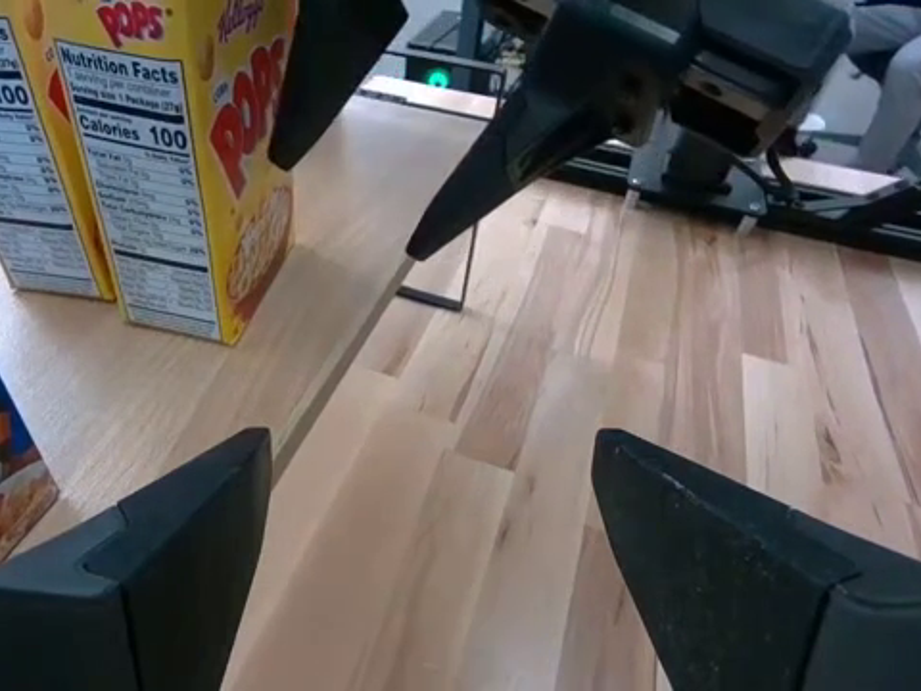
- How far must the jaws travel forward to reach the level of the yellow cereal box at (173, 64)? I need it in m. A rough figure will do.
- 0.07 meters
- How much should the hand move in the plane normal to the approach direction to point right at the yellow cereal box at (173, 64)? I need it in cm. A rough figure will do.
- left: 6 centimeters / up: 7 centimeters
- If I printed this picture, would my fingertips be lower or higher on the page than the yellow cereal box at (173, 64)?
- lower
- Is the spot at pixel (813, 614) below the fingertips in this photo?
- yes
